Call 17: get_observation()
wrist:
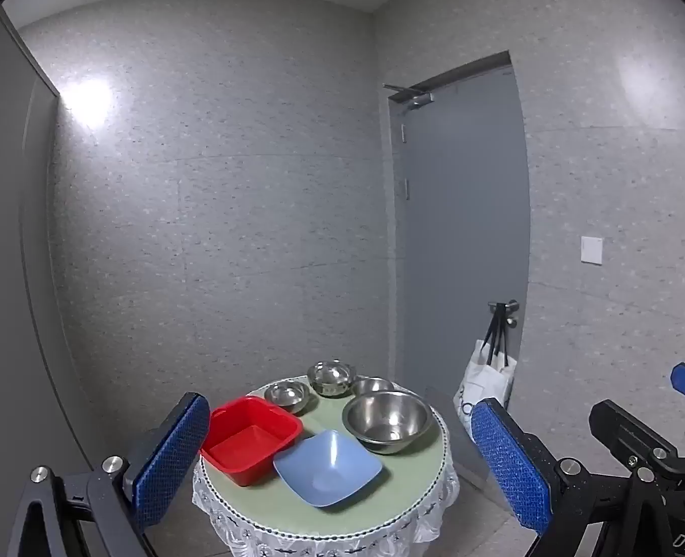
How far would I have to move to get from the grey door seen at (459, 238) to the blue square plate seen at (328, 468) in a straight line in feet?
around 4 feet
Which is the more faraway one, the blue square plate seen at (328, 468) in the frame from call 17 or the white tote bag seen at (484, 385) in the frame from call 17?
the white tote bag
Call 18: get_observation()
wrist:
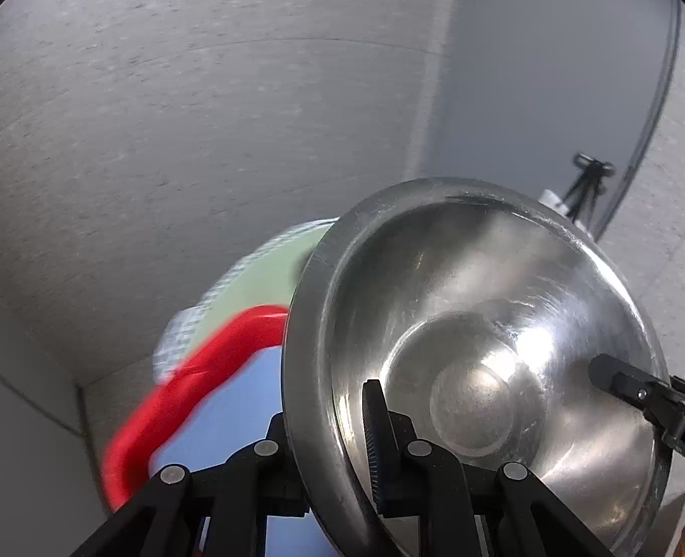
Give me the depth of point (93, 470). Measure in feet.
around 3 feet
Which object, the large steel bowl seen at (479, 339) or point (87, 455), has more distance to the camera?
point (87, 455)
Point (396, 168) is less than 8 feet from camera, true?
yep
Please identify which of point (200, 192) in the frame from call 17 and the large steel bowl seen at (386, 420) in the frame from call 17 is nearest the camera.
the large steel bowl seen at (386, 420) in the frame from call 17
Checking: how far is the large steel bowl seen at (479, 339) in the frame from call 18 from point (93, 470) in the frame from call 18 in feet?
around 5 feet
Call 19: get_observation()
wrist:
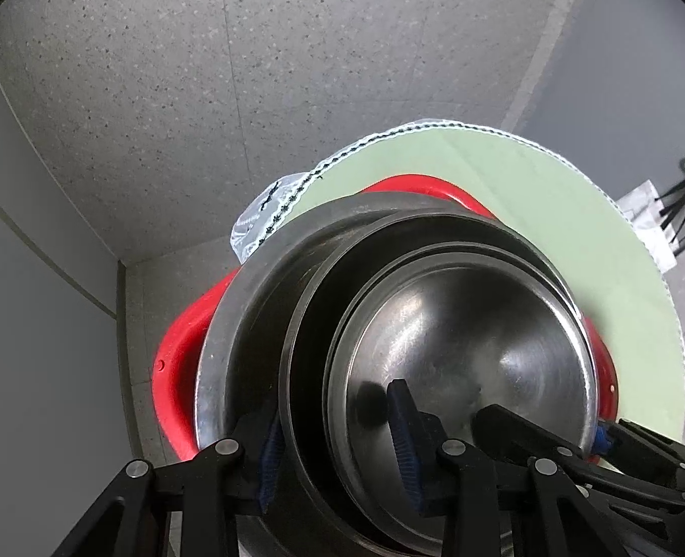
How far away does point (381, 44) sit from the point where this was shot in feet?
around 3 feet
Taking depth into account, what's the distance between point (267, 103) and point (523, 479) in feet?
around 4 feet
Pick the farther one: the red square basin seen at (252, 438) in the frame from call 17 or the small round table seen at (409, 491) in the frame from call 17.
the red square basin
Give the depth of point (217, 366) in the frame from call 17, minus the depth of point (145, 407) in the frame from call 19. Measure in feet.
2 feet
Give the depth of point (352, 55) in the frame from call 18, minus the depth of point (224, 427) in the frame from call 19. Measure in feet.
3 feet
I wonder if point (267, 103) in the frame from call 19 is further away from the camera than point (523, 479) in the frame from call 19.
yep
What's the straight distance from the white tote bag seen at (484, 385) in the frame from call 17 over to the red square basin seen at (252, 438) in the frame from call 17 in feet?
around 4 feet
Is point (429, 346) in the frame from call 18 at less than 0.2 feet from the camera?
nope
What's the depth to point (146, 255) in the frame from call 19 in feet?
around 5 feet
